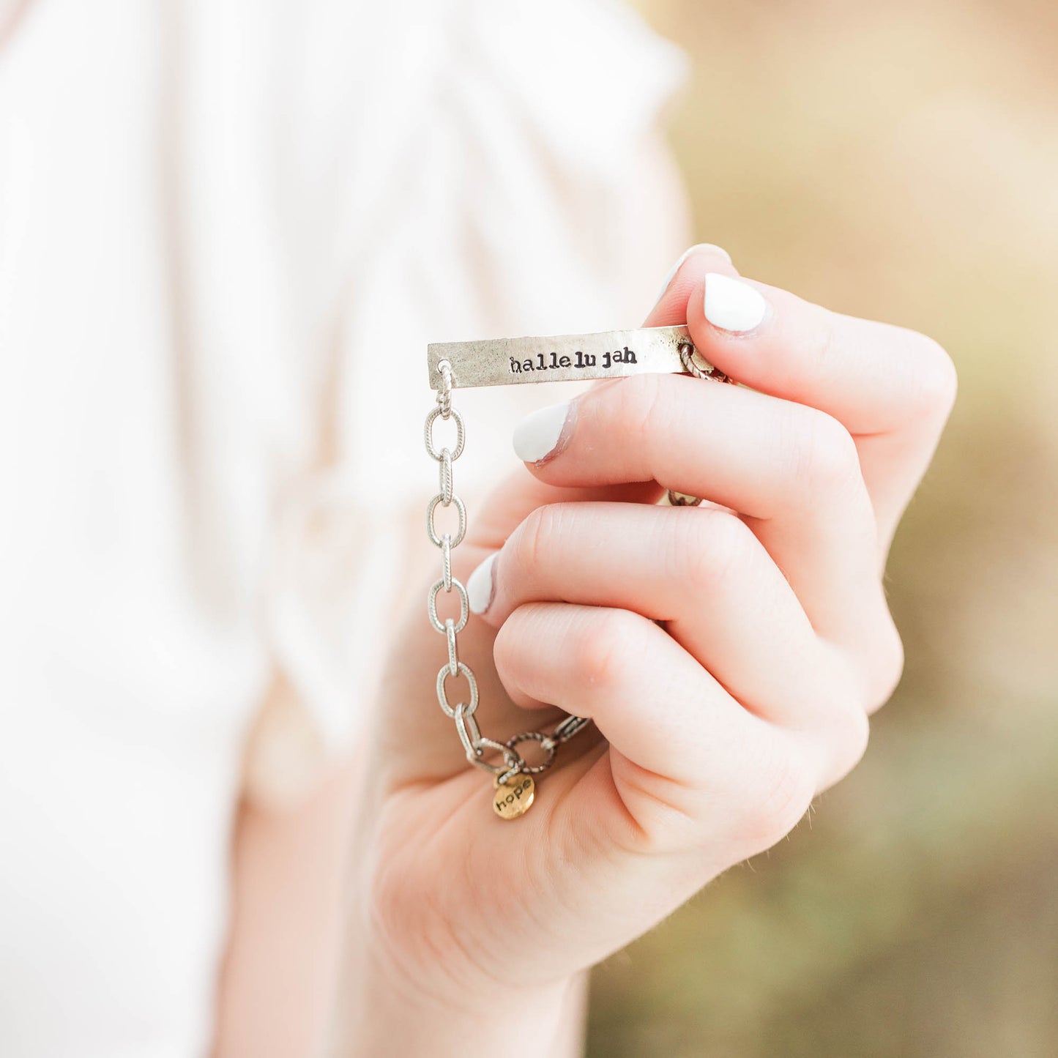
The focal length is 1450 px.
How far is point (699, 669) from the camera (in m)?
0.190
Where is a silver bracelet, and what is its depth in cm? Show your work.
Pixel: (492, 373)
Edges: (496, 813), (560, 335)
Size in the image = sqrt((560 - 496)**2 + (813 - 335)**2) = 482 px
Actual size ~ 6.5 cm
Depth = focal length * actual size / size in the image = 1450 * 6.5 / 482 = 19.6 cm
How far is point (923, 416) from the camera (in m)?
0.202
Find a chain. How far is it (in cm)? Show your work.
Pixel: (456, 627)
Edges: (440, 363), (504, 782)
Size in the image = sqrt((504 - 440)**2 + (782 - 363)**2) = 424 px
Actual size ~ 6.3 cm
Depth = focal length * actual size / size in the image = 1450 * 6.3 / 424 = 21.5 cm
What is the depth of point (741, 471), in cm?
18.8
